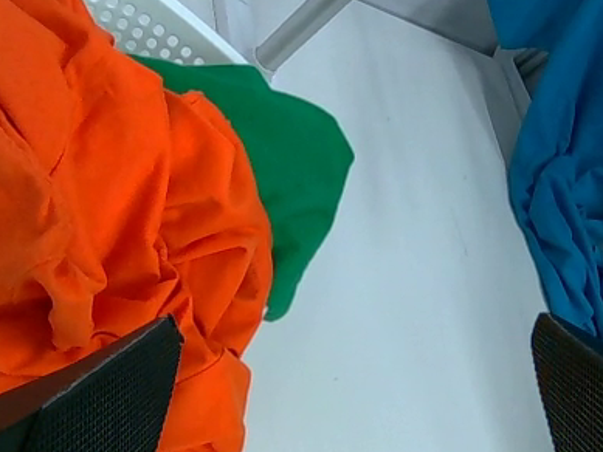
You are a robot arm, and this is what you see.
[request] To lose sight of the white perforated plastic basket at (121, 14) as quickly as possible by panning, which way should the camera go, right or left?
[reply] right
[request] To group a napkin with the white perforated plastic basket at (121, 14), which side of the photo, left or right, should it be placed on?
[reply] left
